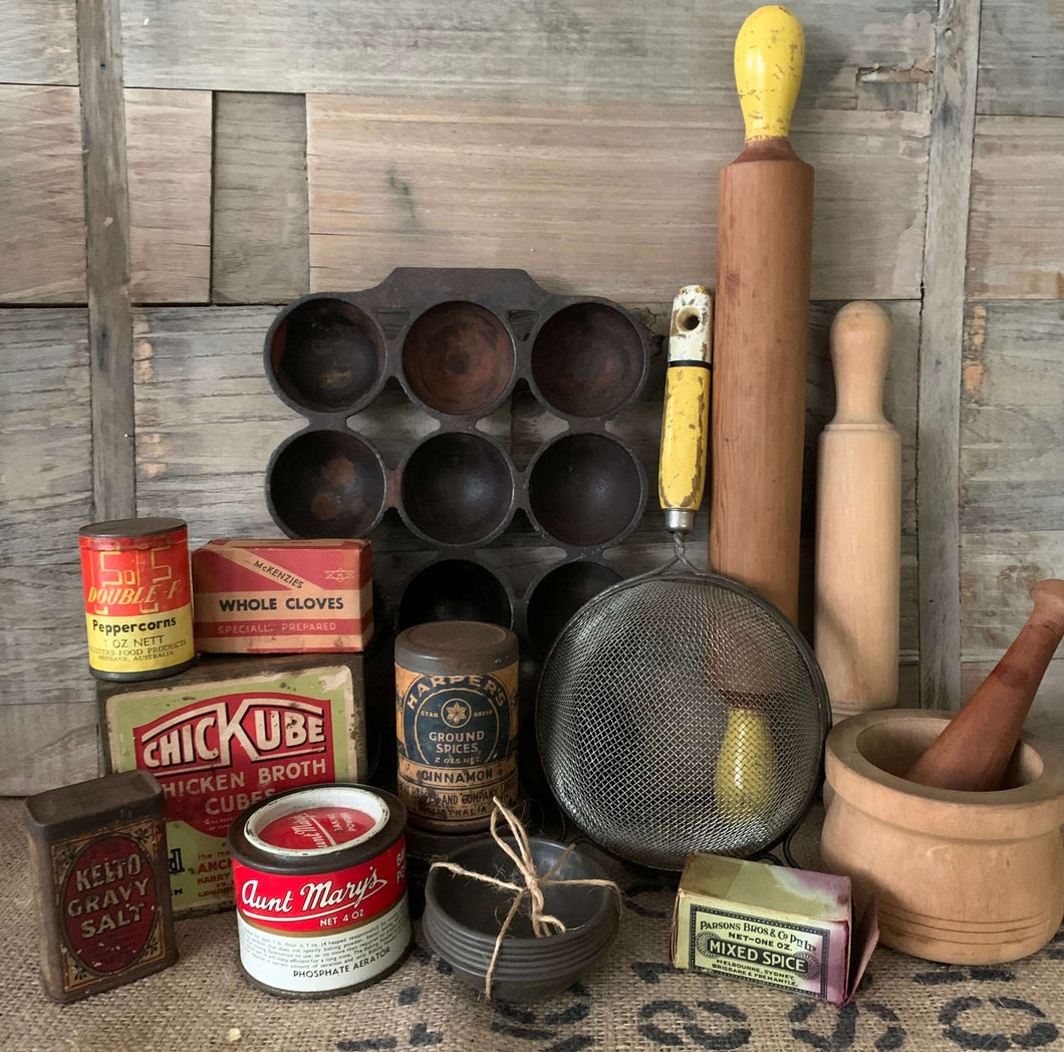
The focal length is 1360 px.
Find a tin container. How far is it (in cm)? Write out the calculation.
Pixel: (100, 884)
Opposite edges: (98, 993), (102, 778)
Size in the image = sqrt((102 - 98)^2 + (993 - 778)^2) = 215 px
Physical size: about 8.9 cm
Depth = focal length * physical size / size in the image = 1360 * 8.9 / 215 = 56.3 cm
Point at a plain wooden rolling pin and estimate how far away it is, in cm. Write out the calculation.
Pixel: (858, 522)
Opposite edges: (858, 711), (862, 302)
Size in the image = sqrt((862 - 858)^2 + (711 - 302)^2) = 409 px
Physical size: about 21.1 cm
Depth = focal length * physical size / size in the image = 1360 * 21.1 / 409 = 70.2 cm
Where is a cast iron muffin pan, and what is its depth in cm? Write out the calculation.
Pixel: (460, 460)
Opposite edges: (271, 325), (628, 530)
Size in the image = sqrt((628 - 271)^2 + (530 - 325)^2) = 412 px
Physical size: about 22.0 cm
Depth = focal length * physical size / size in the image = 1360 * 22.0 / 412 = 72.6 cm
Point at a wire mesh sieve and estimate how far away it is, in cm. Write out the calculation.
Pixel: (680, 717)
Opposite edges: (622, 583), (741, 854)
Size in the image = sqrt((741 - 622)^2 + (854 - 583)^2) = 296 px
Physical size: about 14.1 cm
Depth = focal length * physical size / size in the image = 1360 * 14.1 / 296 = 64.8 cm
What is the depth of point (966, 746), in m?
0.60
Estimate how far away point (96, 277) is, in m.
0.70
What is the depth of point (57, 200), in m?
0.70
